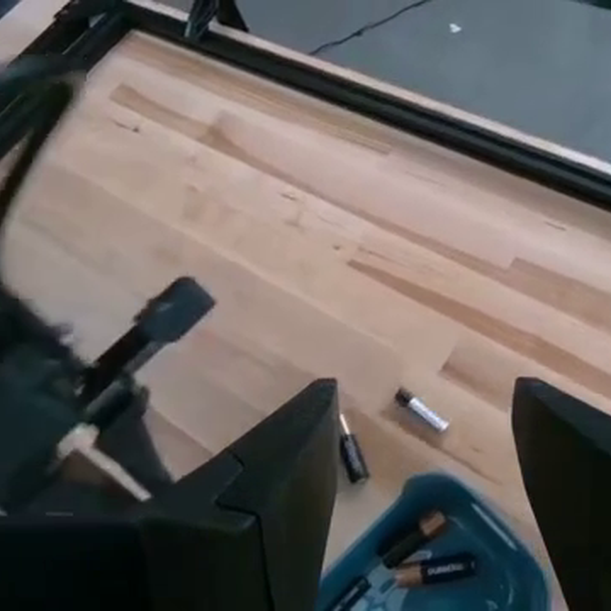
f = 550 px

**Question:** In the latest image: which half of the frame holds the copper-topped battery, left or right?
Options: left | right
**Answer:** right

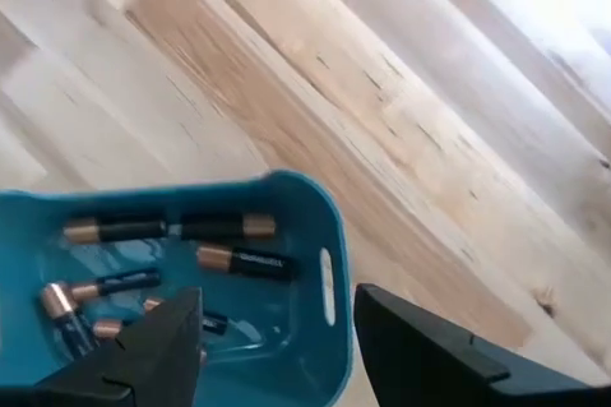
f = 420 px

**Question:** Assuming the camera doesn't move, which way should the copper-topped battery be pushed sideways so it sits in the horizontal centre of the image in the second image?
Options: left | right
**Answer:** right

